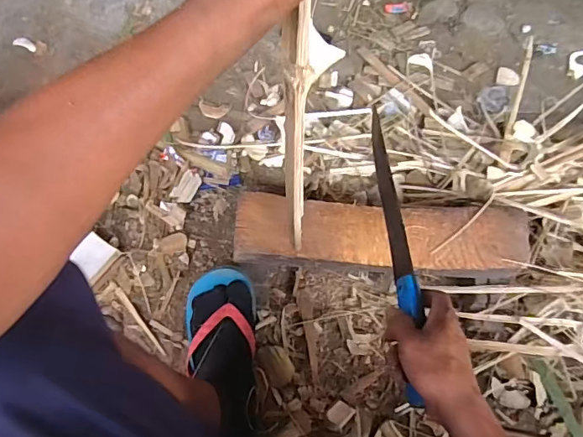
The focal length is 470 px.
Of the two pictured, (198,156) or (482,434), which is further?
(198,156)

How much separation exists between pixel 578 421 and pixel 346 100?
67.3 cm

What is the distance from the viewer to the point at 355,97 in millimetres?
963

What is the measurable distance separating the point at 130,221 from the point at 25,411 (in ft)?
1.81

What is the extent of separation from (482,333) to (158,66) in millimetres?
733

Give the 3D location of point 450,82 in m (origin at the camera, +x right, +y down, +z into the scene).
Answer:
(0.335, -0.288, 1.017)

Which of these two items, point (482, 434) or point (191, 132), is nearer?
point (482, 434)

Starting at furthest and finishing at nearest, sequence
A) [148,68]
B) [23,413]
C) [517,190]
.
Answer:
[517,190]
[23,413]
[148,68]

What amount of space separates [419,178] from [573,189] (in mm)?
248

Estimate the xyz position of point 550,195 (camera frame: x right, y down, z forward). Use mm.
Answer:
(434, -38, 818)

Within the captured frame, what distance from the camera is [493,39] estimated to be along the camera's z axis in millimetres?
1078

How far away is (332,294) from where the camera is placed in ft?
2.60

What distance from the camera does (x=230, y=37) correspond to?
0.754ft

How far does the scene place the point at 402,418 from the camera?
2.384ft

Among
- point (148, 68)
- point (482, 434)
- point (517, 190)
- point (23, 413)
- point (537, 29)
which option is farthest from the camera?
point (537, 29)

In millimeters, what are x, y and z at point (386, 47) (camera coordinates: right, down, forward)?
(206, -377, 1049)

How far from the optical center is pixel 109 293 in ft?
2.37

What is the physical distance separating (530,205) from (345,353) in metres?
0.40

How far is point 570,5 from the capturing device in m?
1.12

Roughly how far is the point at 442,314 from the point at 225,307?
333mm

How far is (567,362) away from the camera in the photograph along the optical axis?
76.5 cm

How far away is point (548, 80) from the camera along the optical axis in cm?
104.0

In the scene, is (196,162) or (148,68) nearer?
(148,68)
